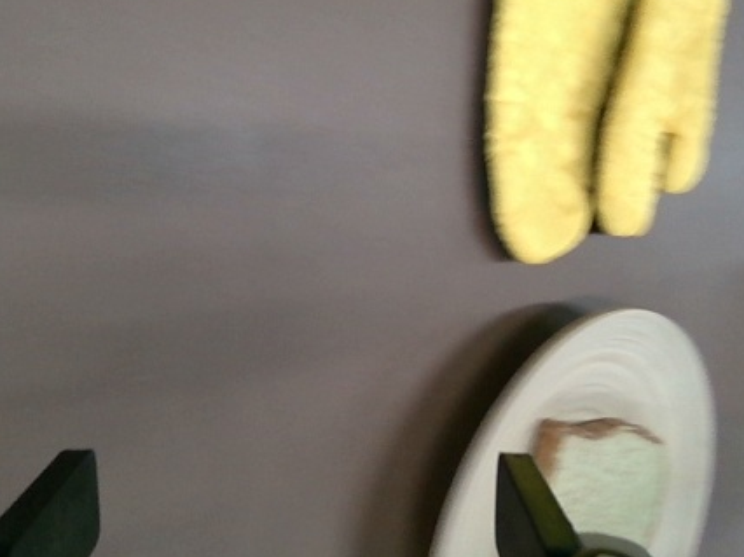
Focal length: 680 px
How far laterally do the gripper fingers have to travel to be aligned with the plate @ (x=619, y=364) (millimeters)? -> right: 198 mm
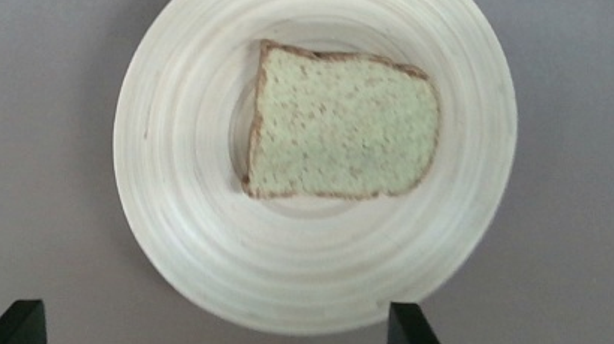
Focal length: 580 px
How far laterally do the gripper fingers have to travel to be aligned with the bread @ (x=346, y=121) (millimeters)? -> right: 80 mm
